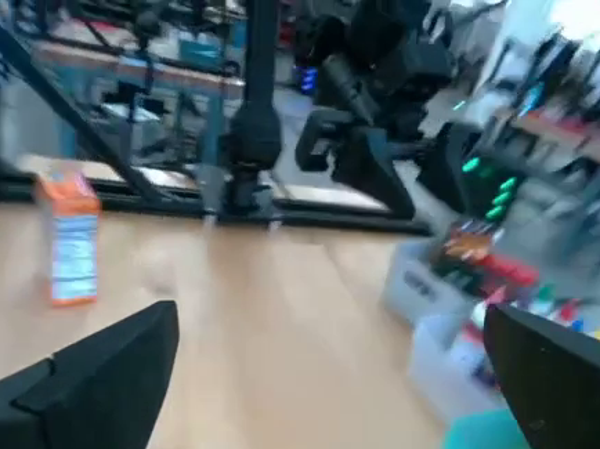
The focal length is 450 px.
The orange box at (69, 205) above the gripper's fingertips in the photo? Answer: yes
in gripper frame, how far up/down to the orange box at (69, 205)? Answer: 5.6 cm down
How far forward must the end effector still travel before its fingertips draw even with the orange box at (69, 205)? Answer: approximately 31.0 cm
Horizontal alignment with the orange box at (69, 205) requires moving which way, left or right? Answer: left
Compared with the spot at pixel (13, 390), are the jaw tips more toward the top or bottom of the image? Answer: top
